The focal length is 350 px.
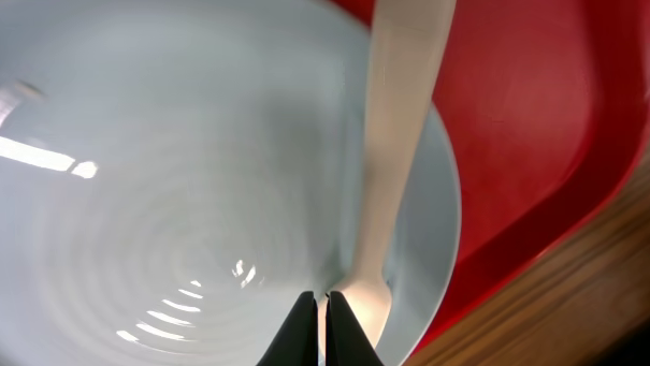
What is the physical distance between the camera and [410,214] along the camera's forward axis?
0.451 ft

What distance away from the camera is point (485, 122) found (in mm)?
149

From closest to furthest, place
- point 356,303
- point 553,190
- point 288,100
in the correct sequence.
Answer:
point 288,100 < point 356,303 < point 553,190

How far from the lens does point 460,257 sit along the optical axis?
0.558 feet

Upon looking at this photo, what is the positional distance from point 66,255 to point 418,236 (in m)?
0.127

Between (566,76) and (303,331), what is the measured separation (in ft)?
0.524

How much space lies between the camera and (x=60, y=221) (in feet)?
0.363

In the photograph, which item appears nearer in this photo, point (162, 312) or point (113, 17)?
point (113, 17)

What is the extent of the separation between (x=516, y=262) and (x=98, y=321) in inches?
6.90

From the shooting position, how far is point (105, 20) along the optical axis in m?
0.093

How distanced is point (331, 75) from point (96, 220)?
0.298 feet

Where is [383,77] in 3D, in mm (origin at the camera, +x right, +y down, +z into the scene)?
(19, -35, 115)

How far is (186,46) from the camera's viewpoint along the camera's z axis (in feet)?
0.333

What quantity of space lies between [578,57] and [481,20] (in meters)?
0.056

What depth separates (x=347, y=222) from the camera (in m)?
0.134

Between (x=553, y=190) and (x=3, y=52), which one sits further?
(x=553, y=190)

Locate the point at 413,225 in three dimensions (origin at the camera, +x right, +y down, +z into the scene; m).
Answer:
(0.035, 0.017, 0.140)

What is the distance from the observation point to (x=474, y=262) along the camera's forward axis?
168 mm

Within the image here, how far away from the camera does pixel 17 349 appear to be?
119mm

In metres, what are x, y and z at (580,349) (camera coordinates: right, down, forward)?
(0.177, 0.115, 0.238)

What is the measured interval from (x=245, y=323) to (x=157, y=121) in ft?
0.283

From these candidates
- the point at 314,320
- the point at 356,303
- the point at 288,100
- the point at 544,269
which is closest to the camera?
the point at 314,320

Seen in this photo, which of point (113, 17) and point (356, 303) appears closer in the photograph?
point (113, 17)
